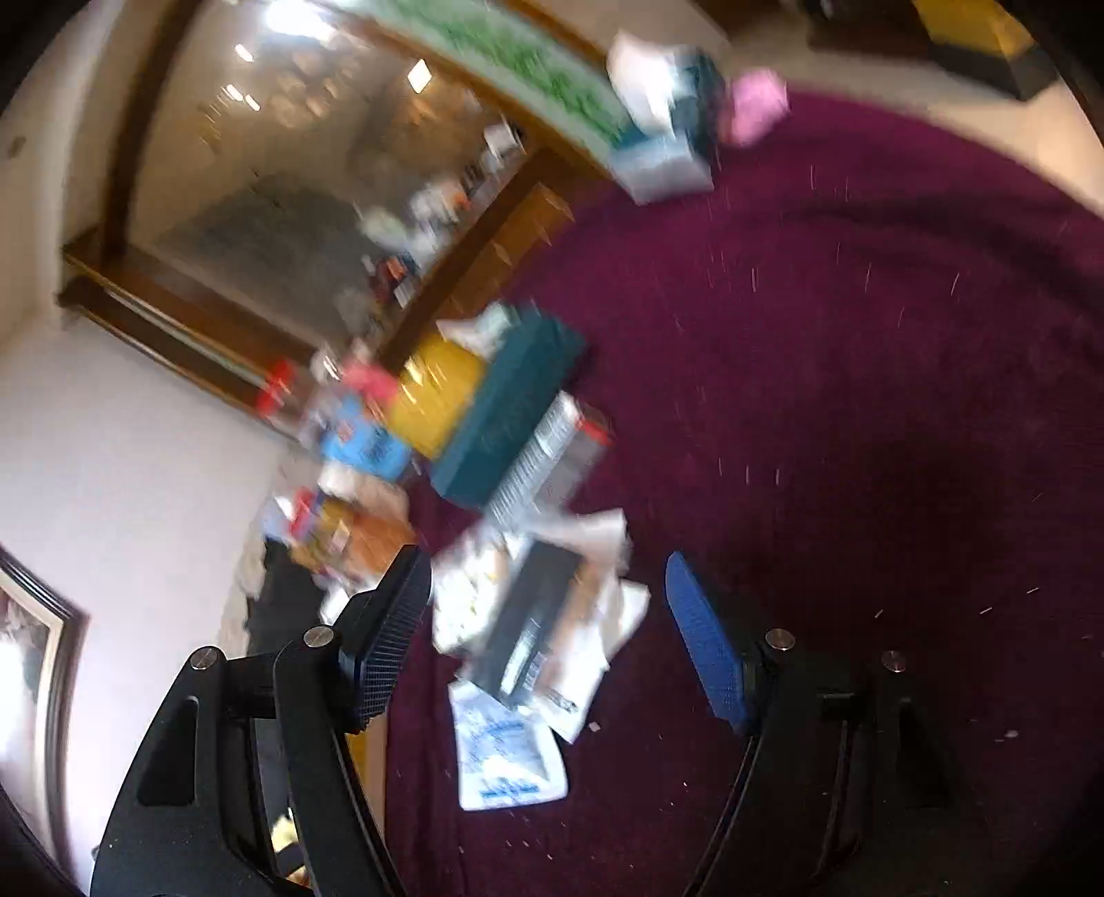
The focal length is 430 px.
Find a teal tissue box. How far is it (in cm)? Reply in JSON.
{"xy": [535, 362], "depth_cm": 29.1}
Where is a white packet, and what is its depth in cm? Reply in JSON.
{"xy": [508, 755], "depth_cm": 17.8}
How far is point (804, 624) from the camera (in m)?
0.120
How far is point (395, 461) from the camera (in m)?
0.527
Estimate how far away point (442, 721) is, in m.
0.258
